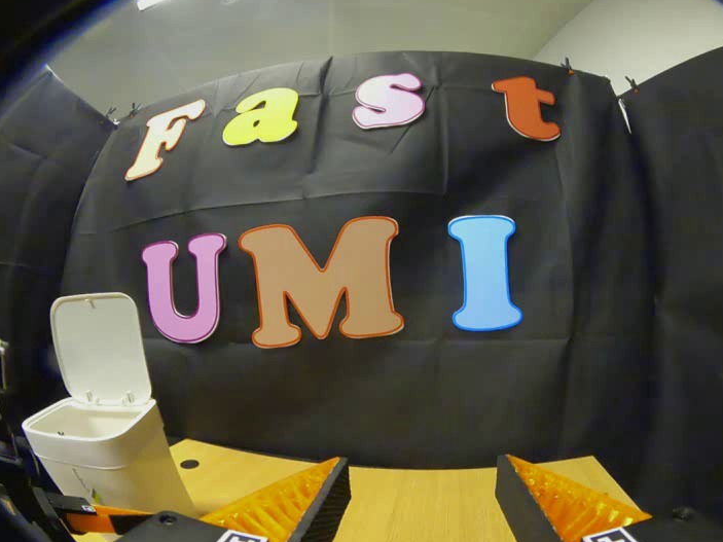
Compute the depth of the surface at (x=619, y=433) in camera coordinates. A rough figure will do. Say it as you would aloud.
Fifty-five centimetres
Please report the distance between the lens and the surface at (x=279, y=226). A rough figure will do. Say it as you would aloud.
Seventy-seven centimetres
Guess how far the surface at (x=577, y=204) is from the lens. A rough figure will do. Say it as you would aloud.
Sixty-six centimetres
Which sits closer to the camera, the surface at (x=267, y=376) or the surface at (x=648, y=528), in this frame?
The surface at (x=648, y=528)
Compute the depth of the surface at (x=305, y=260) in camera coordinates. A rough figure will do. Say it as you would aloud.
Seventy-five centimetres
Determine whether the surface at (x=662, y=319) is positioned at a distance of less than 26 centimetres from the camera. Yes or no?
No
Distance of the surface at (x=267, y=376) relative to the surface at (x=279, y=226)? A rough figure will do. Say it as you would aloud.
Thirty-nine centimetres
